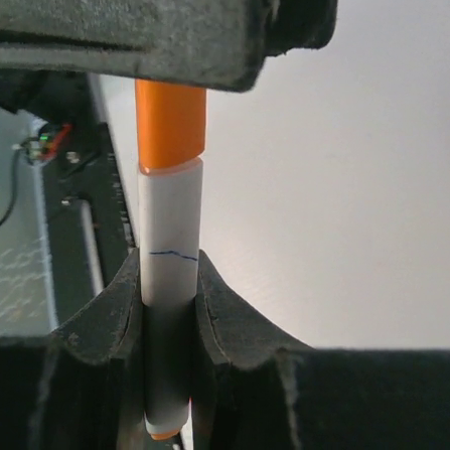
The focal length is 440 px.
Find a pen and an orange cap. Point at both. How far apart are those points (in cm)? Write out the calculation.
Pen: at (169, 240), depth ≈ 10.0 cm
Orange cap: at (171, 122), depth ≈ 9.1 cm
Difference across the image ≈ 2.5 cm
Depth difference = 10.0 - 9.1 = 0.9 cm
Straight-line distance = √(difference across the image² + depth difference²) = √(2.5² + 0.9²) = 2.7 cm
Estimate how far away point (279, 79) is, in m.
0.386
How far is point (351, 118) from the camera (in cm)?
33.4
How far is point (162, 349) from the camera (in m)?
0.104
